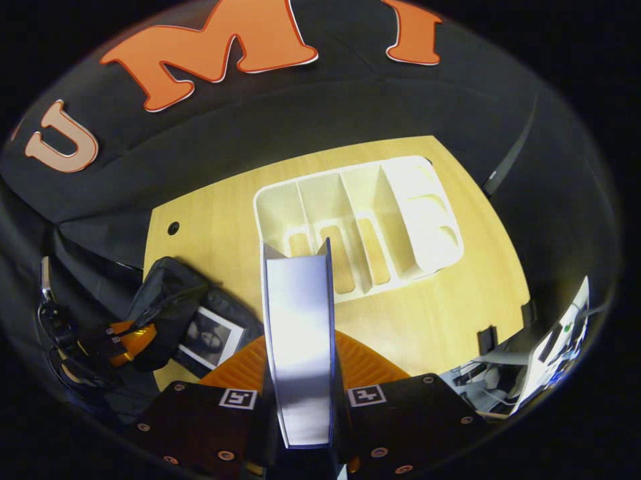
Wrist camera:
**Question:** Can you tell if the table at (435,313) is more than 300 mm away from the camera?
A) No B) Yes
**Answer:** B

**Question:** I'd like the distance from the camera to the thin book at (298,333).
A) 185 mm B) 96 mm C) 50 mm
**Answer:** B

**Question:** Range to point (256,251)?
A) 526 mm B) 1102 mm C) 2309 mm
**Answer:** A

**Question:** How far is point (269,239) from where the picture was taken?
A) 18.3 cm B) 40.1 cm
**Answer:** B

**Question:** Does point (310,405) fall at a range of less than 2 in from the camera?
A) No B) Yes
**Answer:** A

